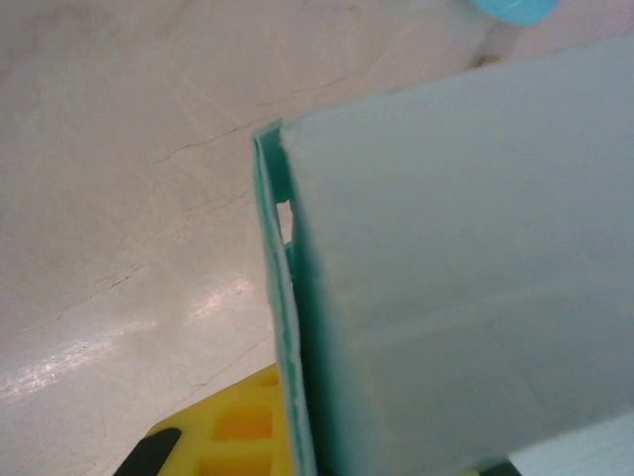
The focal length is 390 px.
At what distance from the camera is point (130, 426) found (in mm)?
195

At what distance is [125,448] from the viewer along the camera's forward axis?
197 mm

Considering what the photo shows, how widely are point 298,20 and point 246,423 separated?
178mm

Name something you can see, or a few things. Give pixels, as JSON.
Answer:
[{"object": "teal wall", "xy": [446, 278]}]

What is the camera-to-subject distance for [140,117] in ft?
0.508

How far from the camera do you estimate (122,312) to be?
0.573ft

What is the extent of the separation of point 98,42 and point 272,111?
0.078 metres

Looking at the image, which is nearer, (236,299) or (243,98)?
(243,98)

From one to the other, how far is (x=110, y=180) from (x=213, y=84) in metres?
0.060

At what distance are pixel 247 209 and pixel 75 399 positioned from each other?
0.117 m

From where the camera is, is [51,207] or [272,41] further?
[272,41]

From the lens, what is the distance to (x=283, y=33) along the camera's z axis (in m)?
0.181

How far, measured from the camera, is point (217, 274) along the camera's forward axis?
199mm

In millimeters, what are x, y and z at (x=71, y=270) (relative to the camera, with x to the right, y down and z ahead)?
(-97, 13, 157)

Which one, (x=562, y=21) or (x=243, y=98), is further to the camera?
(x=562, y=21)

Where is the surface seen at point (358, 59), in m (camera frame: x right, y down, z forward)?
(0.026, -0.098, 0.212)

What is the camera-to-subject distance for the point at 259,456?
2.25 inches

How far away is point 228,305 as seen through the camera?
20.9 centimetres
